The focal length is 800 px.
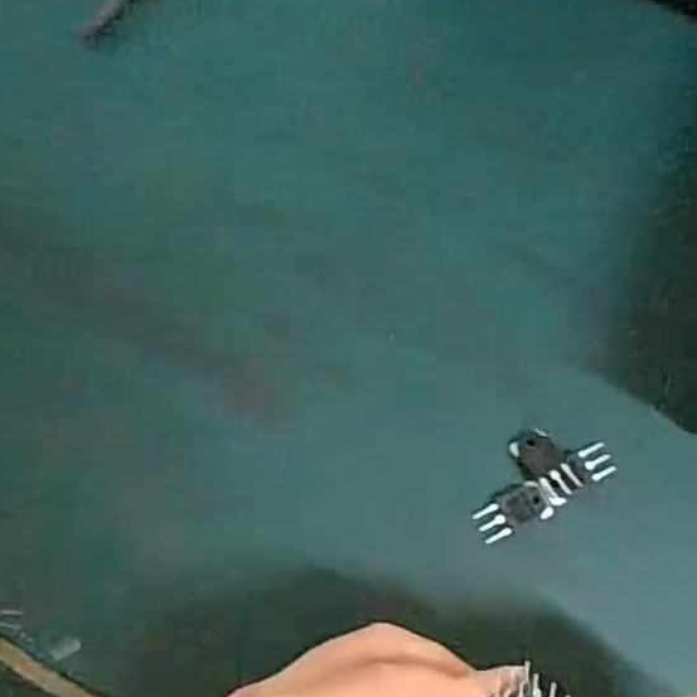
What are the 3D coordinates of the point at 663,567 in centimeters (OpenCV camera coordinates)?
(13.4, 9.3, 33.7)

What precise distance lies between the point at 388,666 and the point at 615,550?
145 millimetres

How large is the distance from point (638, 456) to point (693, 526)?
0.036 metres

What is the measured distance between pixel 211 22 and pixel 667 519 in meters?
0.333

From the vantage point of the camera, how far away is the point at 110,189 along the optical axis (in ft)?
1.399

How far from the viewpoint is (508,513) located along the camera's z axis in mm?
326

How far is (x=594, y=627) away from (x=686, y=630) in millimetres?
37

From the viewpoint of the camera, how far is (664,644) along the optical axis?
0.329 meters

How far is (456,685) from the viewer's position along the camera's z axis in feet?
0.776

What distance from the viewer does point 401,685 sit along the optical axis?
236 mm

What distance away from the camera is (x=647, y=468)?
0.347 m

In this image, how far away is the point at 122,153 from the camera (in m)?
0.426

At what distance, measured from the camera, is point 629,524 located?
1.130 ft

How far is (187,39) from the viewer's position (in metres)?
0.423

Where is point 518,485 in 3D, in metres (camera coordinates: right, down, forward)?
(0.070, 0.056, 0.326)

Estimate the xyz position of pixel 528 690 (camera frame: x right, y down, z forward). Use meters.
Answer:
(0.052, 0.098, 0.230)
